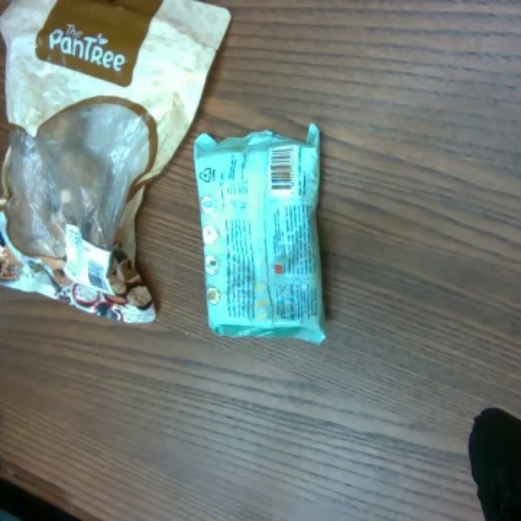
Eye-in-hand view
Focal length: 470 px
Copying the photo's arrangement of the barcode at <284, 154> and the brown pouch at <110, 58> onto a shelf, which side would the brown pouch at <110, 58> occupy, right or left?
Left.
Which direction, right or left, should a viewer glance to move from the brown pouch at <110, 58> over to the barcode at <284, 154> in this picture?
Right.
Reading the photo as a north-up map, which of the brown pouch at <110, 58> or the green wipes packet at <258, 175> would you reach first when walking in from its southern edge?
The green wipes packet.
